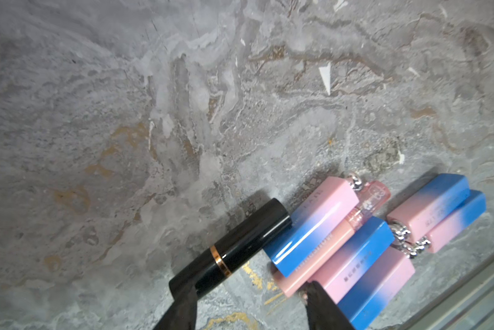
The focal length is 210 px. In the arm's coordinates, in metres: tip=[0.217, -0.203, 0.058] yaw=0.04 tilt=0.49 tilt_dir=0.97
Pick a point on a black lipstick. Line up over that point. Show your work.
Black lipstick: pixel (236, 249)
Spot straight below the gripper: (240, 266)
Error right in the picture ≈ -0.003 m
Error up in the picture ≈ 0.010 m
Picture right, in the arm's axes = (cos(yaw), sin(yaw)) = (cos(0.04), sin(0.04)) = (0.999, 0.040)
Picture up, in the arm's axes = (-sin(yaw), cos(yaw)) = (-0.040, 0.999)
Move = error right × picture right + error up × picture up = -0.003 × (0.999, 0.040) + 0.010 × (-0.040, 0.999) = (-0.003, 0.010) m
Goal = tip + move = (0.217, -0.203) + (-0.003, 0.010) = (0.214, -0.193) m
Distance to move = √((-0.003)² + 0.010²) = 0.010 m
Lined up before the move (within 0.02 m)? 0.010 < 0.02, so yes
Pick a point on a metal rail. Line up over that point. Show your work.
Metal rail: pixel (461, 298)
Spot straight below the gripper: (240, 266)
Error right in the picture ≈ 0.245 m
Error up in the picture ≈ -0.084 m
Picture right, in the arm's axes = (cos(yaw), sin(yaw)) = (cos(0.04), sin(0.04)) = (0.999, 0.040)
Picture up, in the arm's axes = (-sin(yaw), cos(yaw)) = (-0.040, 0.999)
Move = error right × picture right + error up × picture up = 0.245 × (0.999, 0.040) + (-0.084) × (-0.040, 0.999) = (0.248, -0.074) m
Goal = tip + move = (0.217, -0.203) + (0.248, -0.074) = (0.465, -0.277) m
Distance to move = √(0.248² + (-0.074)²) = 0.259 m
Lined up before the move (within 0.02 m)? 0.259 ≥ 0.02, so no
